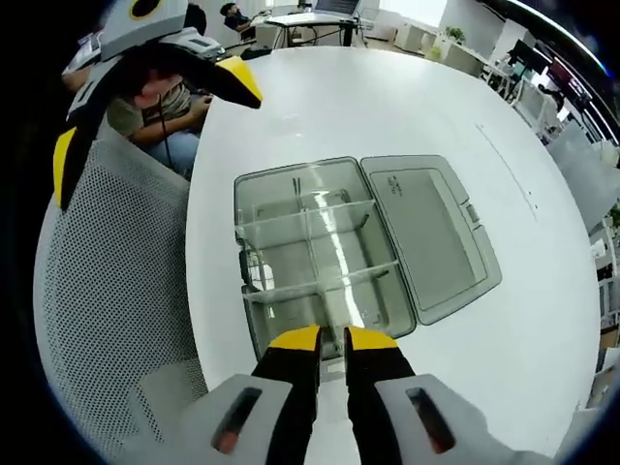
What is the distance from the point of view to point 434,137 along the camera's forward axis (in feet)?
0.940

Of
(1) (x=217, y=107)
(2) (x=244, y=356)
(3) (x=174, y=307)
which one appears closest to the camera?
(2) (x=244, y=356)

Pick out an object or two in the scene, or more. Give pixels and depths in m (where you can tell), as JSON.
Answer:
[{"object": "clear box", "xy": [320, 254]}, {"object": "white bench", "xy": [388, 107], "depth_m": 0.310}]

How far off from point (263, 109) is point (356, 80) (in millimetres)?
222

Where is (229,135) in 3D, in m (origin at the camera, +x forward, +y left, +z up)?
(0.257, 0.146, 0.153)

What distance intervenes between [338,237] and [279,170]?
8.6 centimetres

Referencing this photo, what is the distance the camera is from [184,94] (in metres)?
0.588

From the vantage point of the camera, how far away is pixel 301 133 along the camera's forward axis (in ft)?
0.857

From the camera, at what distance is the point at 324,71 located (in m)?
0.364

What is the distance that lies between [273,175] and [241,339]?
0.153m

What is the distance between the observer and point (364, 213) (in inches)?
6.94

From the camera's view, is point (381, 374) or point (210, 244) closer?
point (381, 374)

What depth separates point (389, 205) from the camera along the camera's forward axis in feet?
0.604

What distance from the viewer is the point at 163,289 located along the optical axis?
0.170 meters

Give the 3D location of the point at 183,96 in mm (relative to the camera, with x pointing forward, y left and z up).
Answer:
(584, 637, 628)

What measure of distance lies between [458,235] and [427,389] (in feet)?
0.586

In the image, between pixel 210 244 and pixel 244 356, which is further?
pixel 210 244

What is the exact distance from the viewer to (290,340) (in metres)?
0.090
